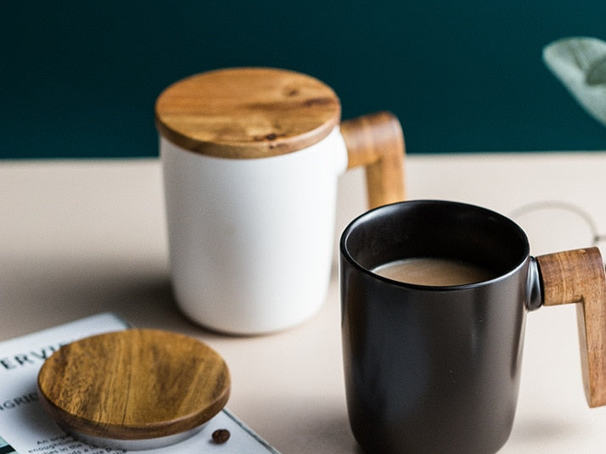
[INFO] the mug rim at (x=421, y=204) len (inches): 3.3
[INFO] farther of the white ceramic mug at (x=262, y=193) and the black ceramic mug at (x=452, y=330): white ceramic mug
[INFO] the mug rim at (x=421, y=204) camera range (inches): 29.3
